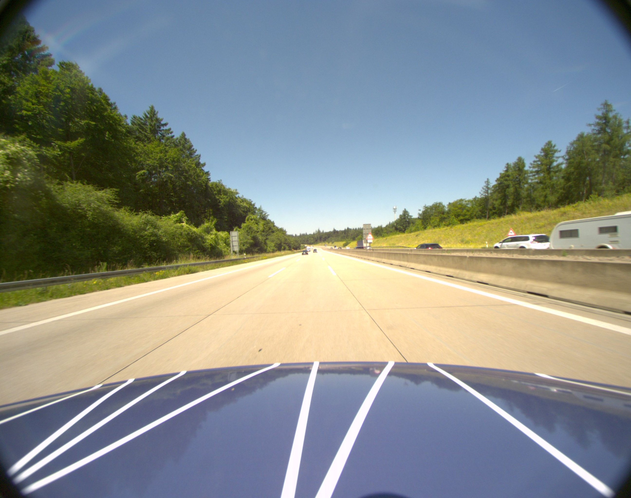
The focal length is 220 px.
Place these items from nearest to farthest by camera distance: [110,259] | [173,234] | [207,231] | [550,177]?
1. [110,259]
2. [173,234]
3. [207,231]
4. [550,177]

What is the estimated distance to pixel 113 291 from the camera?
10431mm

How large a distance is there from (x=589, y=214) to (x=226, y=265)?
4421 cm

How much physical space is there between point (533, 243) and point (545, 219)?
69.1 ft

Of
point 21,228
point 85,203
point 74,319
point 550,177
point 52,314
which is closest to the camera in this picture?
point 74,319

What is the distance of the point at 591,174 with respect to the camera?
54.9 metres

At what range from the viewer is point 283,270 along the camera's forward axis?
686 inches

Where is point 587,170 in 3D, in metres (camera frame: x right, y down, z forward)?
(63.67, -19.09, 52.09)

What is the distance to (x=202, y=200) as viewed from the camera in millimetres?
60168

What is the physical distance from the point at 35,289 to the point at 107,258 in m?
7.82

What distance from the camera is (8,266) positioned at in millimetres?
10154

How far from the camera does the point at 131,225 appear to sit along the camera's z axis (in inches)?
680

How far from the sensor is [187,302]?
748cm

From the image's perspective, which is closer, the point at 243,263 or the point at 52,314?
the point at 52,314

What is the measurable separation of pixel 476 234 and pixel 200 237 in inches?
1909

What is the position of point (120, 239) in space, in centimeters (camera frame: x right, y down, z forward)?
(-1468, -89, 1656)

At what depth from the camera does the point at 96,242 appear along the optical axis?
14437 millimetres

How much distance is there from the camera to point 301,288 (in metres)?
9.36

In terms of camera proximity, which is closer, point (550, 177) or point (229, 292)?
point (229, 292)

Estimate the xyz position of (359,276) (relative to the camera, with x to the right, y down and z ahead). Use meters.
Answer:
(2.39, 1.40, 12.35)

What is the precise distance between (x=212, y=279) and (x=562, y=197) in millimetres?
89708

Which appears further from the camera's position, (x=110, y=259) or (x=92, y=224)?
(x=110, y=259)

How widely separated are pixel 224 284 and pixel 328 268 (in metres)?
8.35
